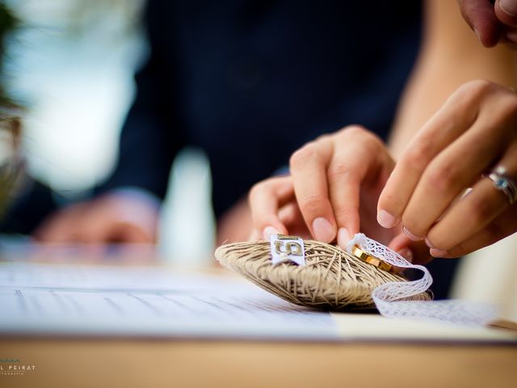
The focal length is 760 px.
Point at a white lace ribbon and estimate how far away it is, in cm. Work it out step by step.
Location: (406, 289)
Opposite edges: (346, 250), (482, 325)
Apparent span = sqrt((482 - 346)^2 + (325 - 250)^2) = 155 px
Actual span ≈ 7.2 cm
Distance from the camera = focal length * actual span / apparent span = 760 * 7.2 / 155 = 35.3 cm
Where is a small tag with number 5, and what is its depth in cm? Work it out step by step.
Location: (287, 249)
Opposite edges: (269, 242), (304, 255)
Apparent span = sqrt((304 - 269)^2 + (255 - 242)^2) = 37 px
Actual span ≈ 1.8 cm
Distance from the camera = focal length * actual span / apparent span = 760 * 1.8 / 37 = 37.0 cm
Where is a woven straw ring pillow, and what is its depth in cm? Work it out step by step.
Location: (313, 277)
Opposite edges: (216, 258), (430, 297)
Apparent span = sqrt((430 - 216)^2 + (297 - 258)^2) = 218 px
Actual span ≈ 10.0 cm
Distance from the camera = focal length * actual span / apparent span = 760 * 10.0 / 218 = 34.9 cm
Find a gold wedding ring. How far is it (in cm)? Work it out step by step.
Location: (370, 259)
Opposite edges: (352, 249), (390, 269)
Apparent span = sqrt((390 - 352)^2 + (269 - 249)^2) = 43 px
Actual span ≈ 2.1 cm
Distance from the camera = focal length * actual span / apparent span = 760 * 2.1 / 43 = 37.1 cm
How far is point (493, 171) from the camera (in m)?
0.326
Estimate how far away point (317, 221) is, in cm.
38.4
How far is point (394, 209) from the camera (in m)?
0.346
